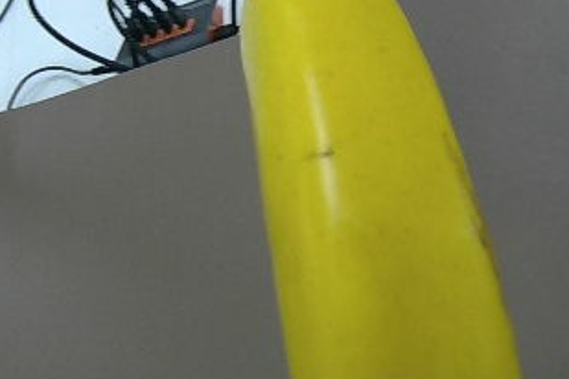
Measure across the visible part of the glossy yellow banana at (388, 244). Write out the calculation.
True span ~ 3.7 cm
Edge pixels: (275, 260), (483, 231)
Span in pixels = sqrt((483 - 275)**2 + (260 - 231)**2) = 210 px
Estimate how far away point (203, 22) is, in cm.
70.5
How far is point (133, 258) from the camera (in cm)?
55.4
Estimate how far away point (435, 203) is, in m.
0.143
